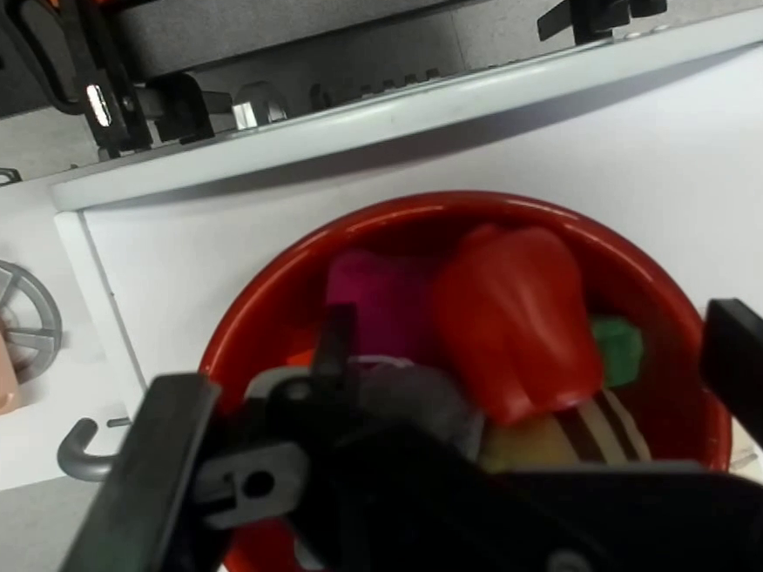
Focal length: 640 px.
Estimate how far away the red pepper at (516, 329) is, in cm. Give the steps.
Real span ≈ 4.9 cm
Edge pixels: (488, 225), (539, 413)
Span in pixels = √((539 - 488)² + (413 - 225)²) = 195 px
Depth = focal length × real span / span in pixels = 640 × 4.9 / 195 = 16.1 cm
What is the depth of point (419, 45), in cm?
84.9
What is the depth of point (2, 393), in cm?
61.7
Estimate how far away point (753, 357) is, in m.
0.138
